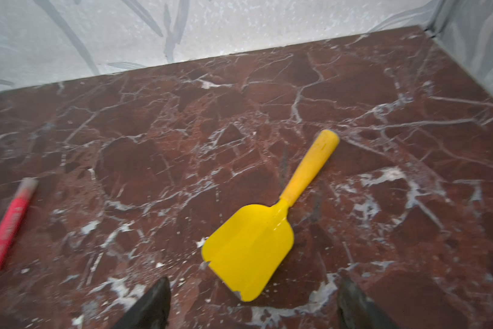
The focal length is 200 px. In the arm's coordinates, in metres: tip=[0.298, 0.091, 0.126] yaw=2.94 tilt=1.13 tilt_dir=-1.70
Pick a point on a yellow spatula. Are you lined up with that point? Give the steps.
Yellow spatula: pixel (247, 247)
Where the gripper would land if lowered vertically: (269, 311)
Gap right in the image ≈ -0.019 m
Gap up in the image ≈ 0.052 m
Image right, in the arm's axes = (cos(yaw), sin(yaw)) = (cos(2.94), sin(2.94)) = (-0.980, 0.200)
Image up, in the arm's axes = (-sin(yaw), cos(yaw)) = (-0.200, -0.980)
Move = gap right × image right + gap up × image up = -0.019 × (-0.980, 0.200) + 0.052 × (-0.200, -0.980) = (0.008, -0.055) m
Target = tip + move = (0.298, 0.091) + (0.008, -0.055) = (0.306, 0.036) m
Length of the move = √(0.008² + (-0.055)²) = 0.056 m
Lined up (within 0.02 m)? 0.056 ≥ 0.02, so no
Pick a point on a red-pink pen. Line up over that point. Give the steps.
Red-pink pen: pixel (28, 186)
Where the gripper would land if lowered vertically: (269, 311)
Gap right in the image ≈ -0.354 m
Gap up in the image ≈ 0.156 m
Image right, in the arm's axes = (cos(yaw), sin(yaw)) = (cos(2.94), sin(2.94)) = (-0.980, 0.200)
Image up, in the arm's axes = (-sin(yaw), cos(yaw)) = (-0.200, -0.980)
Move = gap right × image right + gap up × image up = -0.354 × (-0.980, 0.200) + 0.156 × (-0.200, -0.980) = (0.316, -0.224) m
Target = tip + move = (0.298, 0.091) + (0.316, -0.224) = (0.614, -0.133) m
Length of the move = √(0.316² + (-0.224)²) = 0.387 m
Already lined up (within 0.02 m)? 0.387 ≥ 0.02, so no
